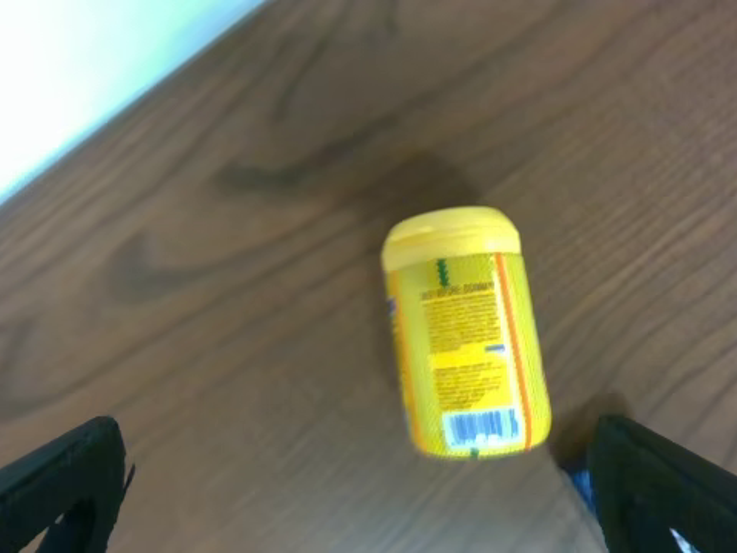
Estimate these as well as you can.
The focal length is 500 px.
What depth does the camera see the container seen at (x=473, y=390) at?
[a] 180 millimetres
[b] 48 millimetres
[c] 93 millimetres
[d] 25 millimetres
a
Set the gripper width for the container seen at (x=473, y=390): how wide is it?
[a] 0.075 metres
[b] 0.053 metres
b
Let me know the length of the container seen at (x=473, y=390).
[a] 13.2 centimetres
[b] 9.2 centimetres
b
